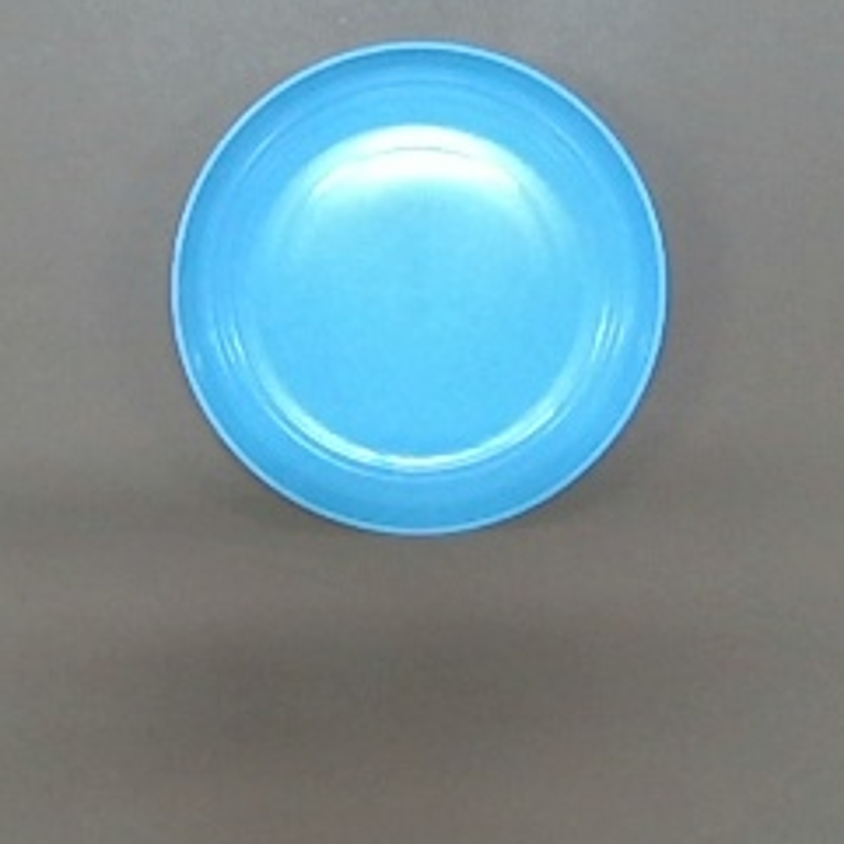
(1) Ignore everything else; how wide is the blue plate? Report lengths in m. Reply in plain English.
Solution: In reality, the blue plate is 0.197 meters wide.
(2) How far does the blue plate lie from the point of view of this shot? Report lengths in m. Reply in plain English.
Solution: The distance from the camera to the blue plate is 0.559 meters.
